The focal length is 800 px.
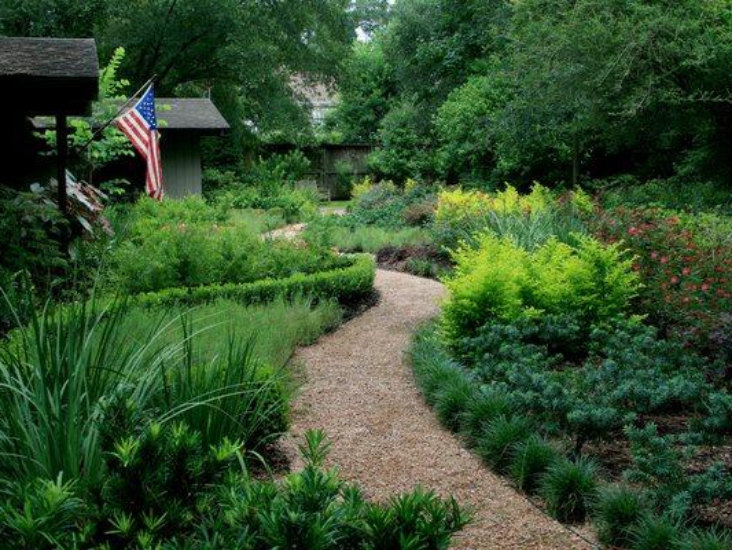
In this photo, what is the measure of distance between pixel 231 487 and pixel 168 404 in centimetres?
98

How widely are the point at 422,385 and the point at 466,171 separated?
17.2 m

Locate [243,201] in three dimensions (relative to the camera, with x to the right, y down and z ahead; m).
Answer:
(-3.70, -2.22, 24.05)

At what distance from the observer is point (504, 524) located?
419cm

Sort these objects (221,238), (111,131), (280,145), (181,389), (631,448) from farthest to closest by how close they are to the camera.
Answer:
(280,145) > (111,131) > (221,238) > (631,448) > (181,389)

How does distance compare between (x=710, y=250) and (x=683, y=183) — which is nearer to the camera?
(x=710, y=250)

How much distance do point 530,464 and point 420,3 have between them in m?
25.4

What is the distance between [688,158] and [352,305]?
987 centimetres

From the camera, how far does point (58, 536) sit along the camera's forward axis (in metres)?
2.43

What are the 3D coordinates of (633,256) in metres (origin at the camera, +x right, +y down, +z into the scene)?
(2.85, -0.20, 8.48)

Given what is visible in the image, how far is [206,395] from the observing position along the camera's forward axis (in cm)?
387

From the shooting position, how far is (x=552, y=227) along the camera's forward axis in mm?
10214

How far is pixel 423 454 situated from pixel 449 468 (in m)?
0.26

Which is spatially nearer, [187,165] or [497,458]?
[497,458]

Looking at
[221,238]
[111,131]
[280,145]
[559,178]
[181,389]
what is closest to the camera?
[181,389]

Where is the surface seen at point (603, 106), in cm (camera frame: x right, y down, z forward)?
(457, -323, 1533)

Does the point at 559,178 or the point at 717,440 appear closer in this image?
the point at 717,440

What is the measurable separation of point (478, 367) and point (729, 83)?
34.7 feet

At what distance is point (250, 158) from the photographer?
30654mm

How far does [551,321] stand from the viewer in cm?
702

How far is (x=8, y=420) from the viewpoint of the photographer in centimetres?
320

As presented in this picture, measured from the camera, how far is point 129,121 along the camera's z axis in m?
12.5

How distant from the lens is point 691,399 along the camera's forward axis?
534cm
